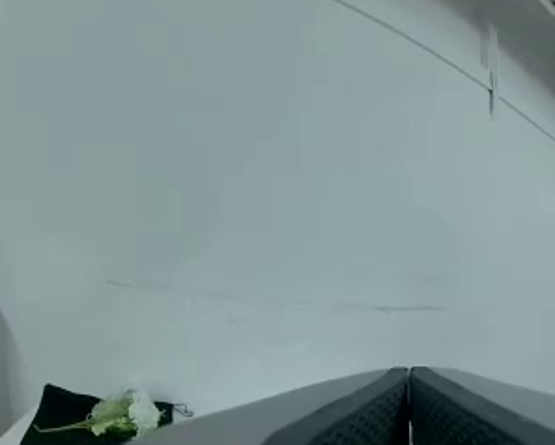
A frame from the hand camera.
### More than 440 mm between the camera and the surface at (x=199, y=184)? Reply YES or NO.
YES

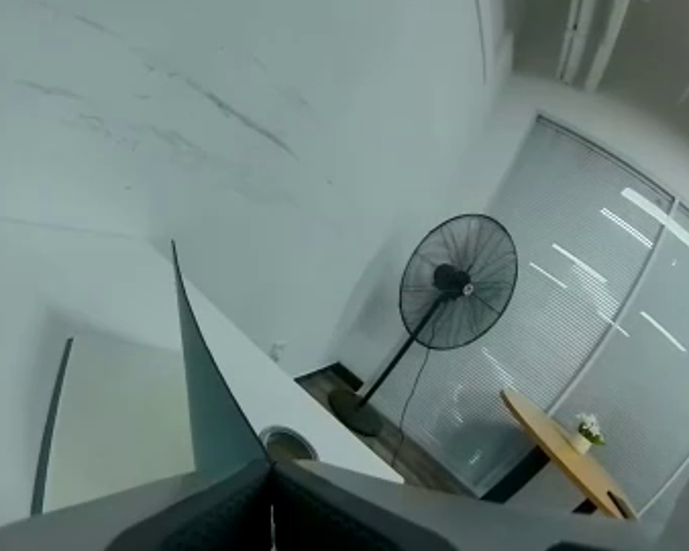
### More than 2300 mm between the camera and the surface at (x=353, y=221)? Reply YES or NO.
NO

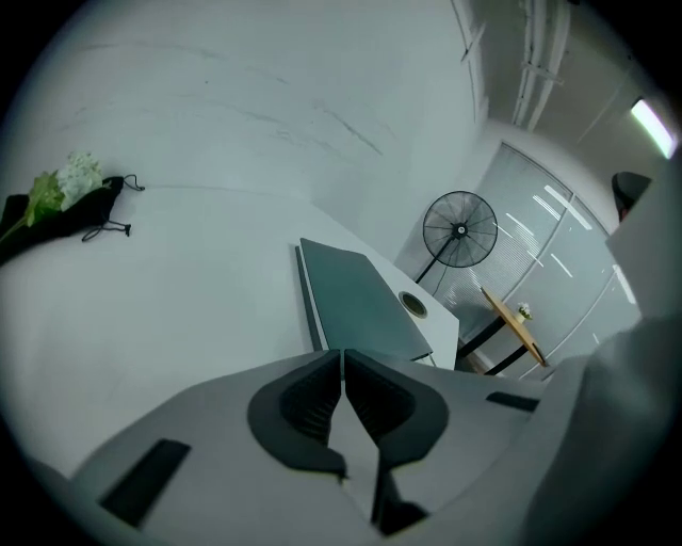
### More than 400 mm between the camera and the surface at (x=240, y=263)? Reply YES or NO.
NO

